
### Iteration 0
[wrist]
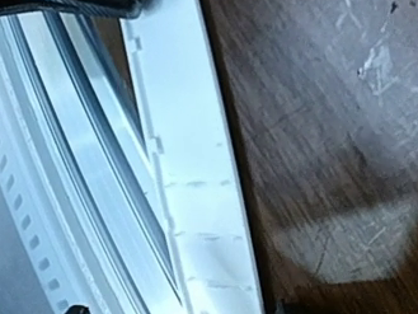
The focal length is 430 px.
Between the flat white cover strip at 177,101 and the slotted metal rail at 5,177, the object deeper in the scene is the slotted metal rail.
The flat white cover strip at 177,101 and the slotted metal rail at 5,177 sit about 14.3cm from each other.

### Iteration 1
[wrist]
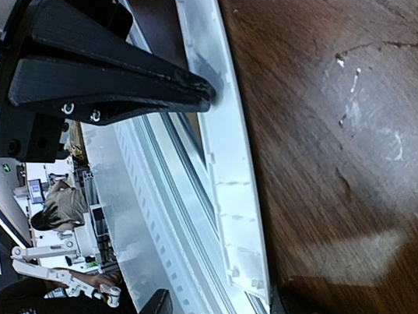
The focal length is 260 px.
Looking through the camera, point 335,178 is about 6.4cm away.
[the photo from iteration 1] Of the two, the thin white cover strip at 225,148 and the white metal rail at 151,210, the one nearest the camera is the thin white cover strip.
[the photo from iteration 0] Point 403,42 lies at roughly 6.7cm from the camera.
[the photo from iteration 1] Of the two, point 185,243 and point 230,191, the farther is point 185,243.
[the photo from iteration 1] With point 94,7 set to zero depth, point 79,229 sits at 69.3cm.
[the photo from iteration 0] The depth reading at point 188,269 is 12.0cm.
